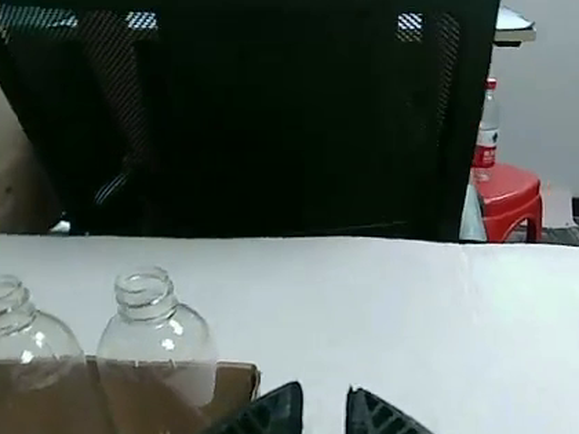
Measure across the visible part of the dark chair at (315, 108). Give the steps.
Real span ≈ 46.9 cm
Edges: (13, 108), (481, 108)
Apparent span = 481 - 13 = 468 px
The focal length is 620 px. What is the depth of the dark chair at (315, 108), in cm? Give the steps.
Depth = focal length * real span / apparent span = 620 * 46.9 / 468 = 62.1 cm
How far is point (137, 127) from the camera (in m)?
0.621
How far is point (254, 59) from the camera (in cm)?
53.9
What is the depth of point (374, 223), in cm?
69.0
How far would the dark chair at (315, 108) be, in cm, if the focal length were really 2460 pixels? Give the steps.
Depth = focal length * real span / apparent span = 2460 * 46.9 / 468 = 246.5 cm
